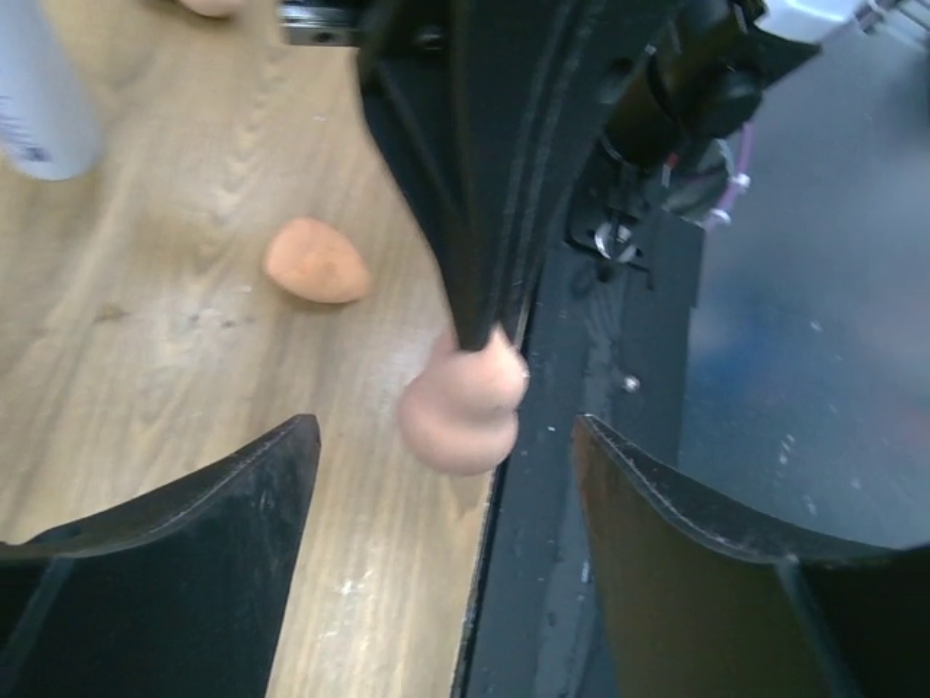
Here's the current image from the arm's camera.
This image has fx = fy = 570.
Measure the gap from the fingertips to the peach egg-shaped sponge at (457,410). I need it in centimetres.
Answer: Looks like 1.4 centimetres.
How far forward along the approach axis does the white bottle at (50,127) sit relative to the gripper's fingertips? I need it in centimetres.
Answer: That'd be 15.3 centimetres.
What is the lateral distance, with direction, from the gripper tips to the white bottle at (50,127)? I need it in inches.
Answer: 6.9 inches left or so.
